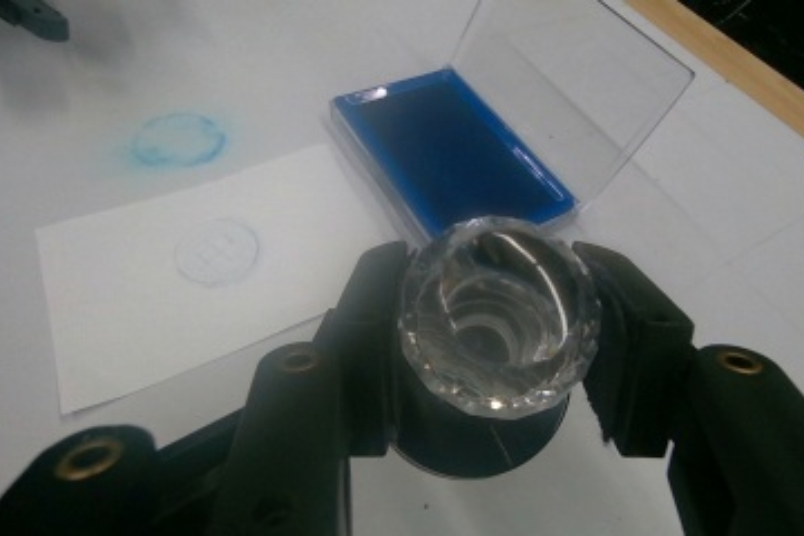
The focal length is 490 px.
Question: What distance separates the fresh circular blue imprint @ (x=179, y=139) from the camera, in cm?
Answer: 27.4

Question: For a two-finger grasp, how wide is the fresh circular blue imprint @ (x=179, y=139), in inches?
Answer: 1.9

